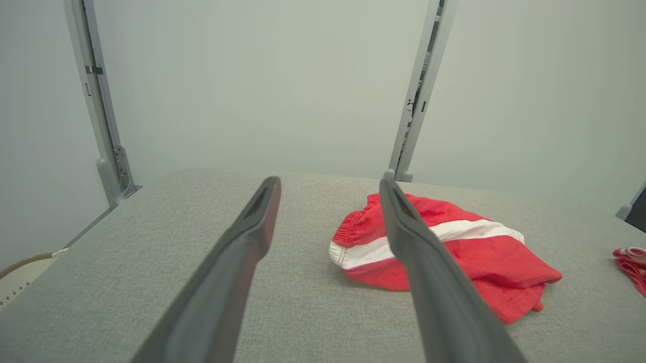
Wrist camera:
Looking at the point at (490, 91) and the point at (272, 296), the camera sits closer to the point at (272, 296).
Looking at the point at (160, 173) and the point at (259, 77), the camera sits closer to the point at (259, 77).
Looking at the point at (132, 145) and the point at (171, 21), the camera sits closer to the point at (171, 21).
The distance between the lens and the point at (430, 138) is 0.89 meters.
